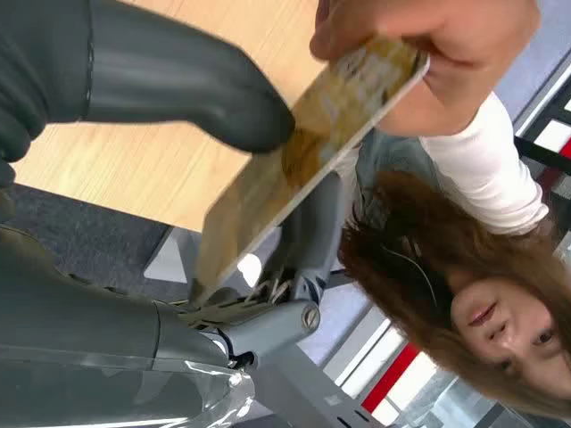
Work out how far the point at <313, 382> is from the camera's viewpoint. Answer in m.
1.18 meters
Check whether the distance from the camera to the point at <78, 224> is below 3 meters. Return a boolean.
True
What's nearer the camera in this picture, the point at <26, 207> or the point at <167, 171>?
The point at <167, 171>
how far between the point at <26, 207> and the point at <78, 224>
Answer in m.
0.18 meters
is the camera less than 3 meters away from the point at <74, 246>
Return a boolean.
True
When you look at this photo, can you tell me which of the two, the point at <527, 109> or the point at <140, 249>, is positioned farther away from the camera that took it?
The point at <527, 109>
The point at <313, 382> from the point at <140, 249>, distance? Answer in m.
0.87 meters
